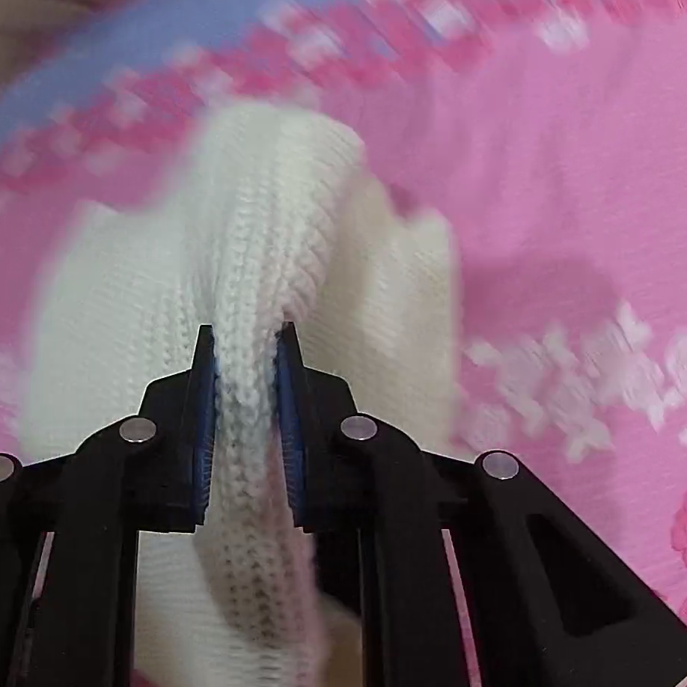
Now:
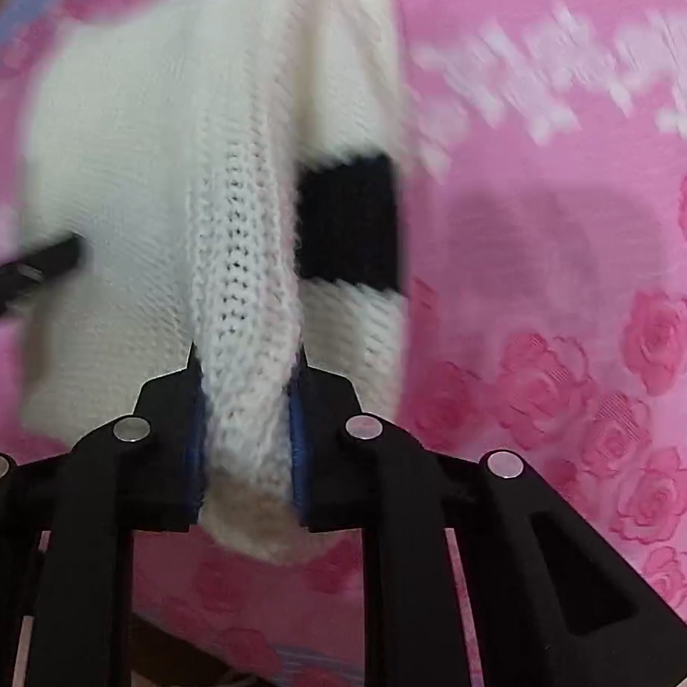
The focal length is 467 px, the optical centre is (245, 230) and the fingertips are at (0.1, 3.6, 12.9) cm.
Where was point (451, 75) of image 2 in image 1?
[502, 376]
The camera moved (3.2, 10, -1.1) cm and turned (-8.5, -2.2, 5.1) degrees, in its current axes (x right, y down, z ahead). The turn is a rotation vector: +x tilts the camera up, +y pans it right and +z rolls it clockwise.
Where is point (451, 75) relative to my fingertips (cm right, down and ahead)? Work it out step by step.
Match in image 1: (502, 376)
Lens distortion: too large to triangulate
Depth by eye ≈ 19.7 cm
Right of the camera ≈ 9.8 cm
Down from the camera ≈ -7.3 cm
Offset = (right, down, depth) - fingertips = (9.8, -7.3, 19.7) - (0.1, 3.6, 12.9) = (9.7, -10.9, 6.8) cm
Between the fingers? no
